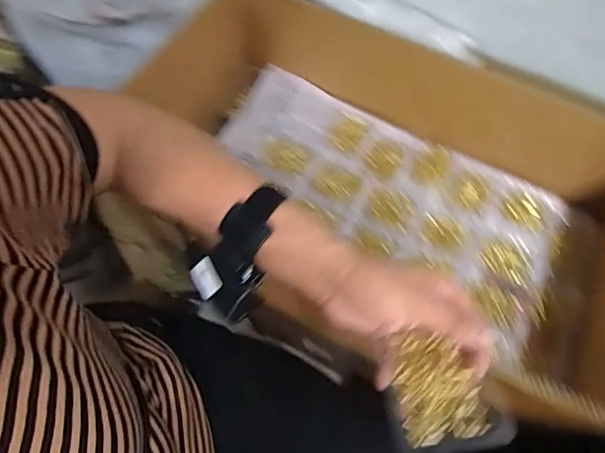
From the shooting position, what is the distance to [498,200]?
59.3 cm

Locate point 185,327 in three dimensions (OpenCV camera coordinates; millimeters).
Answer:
(-166, 147, 675)

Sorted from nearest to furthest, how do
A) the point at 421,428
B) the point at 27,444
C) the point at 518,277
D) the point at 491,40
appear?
the point at 27,444, the point at 421,428, the point at 518,277, the point at 491,40

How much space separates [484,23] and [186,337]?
0.622 meters

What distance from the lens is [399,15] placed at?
2.011 feet

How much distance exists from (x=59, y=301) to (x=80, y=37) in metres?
0.474

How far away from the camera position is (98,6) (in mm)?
553

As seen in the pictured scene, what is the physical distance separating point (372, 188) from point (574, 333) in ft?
1.054

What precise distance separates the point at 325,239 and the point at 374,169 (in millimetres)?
337

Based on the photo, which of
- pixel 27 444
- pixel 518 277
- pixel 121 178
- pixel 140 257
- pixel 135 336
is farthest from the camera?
pixel 140 257

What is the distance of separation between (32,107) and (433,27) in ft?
1.729

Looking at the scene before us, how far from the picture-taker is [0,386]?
0.746ft

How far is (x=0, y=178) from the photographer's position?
252mm

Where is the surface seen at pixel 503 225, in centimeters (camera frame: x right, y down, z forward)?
(27.6, -0.1, 57.9)

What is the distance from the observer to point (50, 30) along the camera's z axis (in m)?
0.616

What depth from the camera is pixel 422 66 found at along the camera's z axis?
1.799 ft

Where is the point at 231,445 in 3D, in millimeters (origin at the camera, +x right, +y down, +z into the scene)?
(-90, 289, 611)

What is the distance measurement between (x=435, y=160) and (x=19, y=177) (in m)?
0.506

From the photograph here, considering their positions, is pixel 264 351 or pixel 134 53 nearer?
pixel 134 53

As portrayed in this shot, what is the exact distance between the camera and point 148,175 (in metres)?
0.330

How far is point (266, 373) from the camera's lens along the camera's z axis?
2.173 feet

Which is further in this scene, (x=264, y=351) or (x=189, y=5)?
(x=264, y=351)
